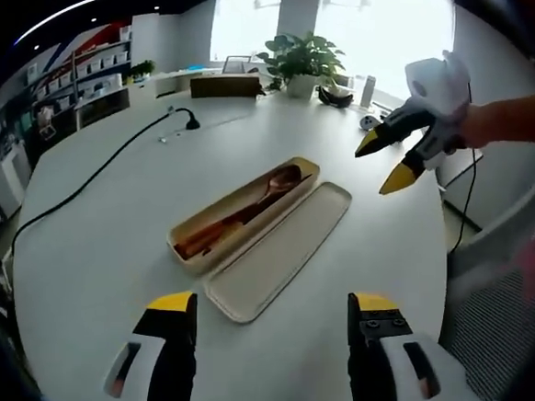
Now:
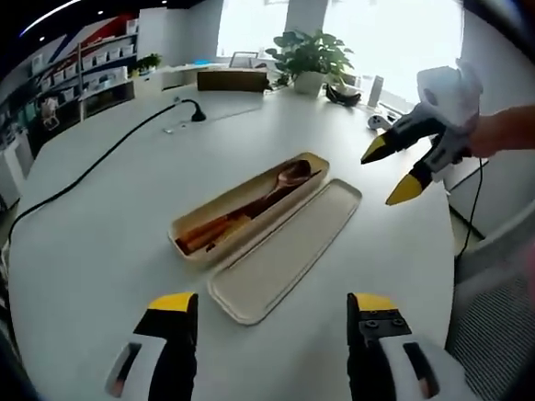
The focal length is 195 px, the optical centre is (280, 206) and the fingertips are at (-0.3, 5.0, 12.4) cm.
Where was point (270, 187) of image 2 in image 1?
[262, 192]
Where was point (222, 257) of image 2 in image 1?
[218, 260]
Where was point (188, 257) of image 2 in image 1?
[186, 261]
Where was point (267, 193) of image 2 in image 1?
[260, 199]
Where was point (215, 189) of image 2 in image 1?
[210, 196]
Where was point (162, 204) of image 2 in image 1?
[160, 212]
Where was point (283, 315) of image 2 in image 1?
[277, 314]
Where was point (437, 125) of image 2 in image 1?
[428, 117]
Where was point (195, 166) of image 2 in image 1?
[190, 174]
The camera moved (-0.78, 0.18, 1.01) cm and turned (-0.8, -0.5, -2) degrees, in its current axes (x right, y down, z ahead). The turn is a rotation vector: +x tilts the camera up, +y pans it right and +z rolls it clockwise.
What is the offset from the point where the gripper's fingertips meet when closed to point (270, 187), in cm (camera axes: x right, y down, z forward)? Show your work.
Match in image 1: (262, 192)
Lens distortion: small
With the camera's turn undone = (262, 192) rotated by (0.8, 0.5, 2) degrees = (264, 189)
Disparity in x = 264 - 270 = -6 px, too small to triangulate
Depth by eye ≈ 24.7 cm
Right of the camera = (x - centre x) × depth / focal length = (270 - 280) × 24.7 / 195 = -1.3 cm
Down from the camera = (y - centre y) × depth / focal length = (187 - 206) × 24.7 / 195 = -2.4 cm
From the fingertips = (right, down, depth) - fingertips = (-1.3, -2.4, 24.7) - (-0.3, 5.0, 12.4) = (-1.0, -7.4, 12.3) cm
Between the fingers? no
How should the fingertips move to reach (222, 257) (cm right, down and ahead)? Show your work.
Match in image 1: (218, 260)
Lens distortion: small
With the camera's turn undone = (218, 260) rotated by (0.8, 0.5, 2) degrees = (218, 255)
Disparity in x = 218 - 222 = -4 px, too small to triangulate
Depth by eye ≈ 17.6 cm
Right of the camera ≈ -5.5 cm
Down from the camera ≈ 4.9 cm
From the fingertips = (right, down, depth) - fingertips = (-5.5, 4.9, 17.6) - (-0.3, 5.0, 12.4) = (-5.2, -0.1, 5.2) cm
Between the fingers? no
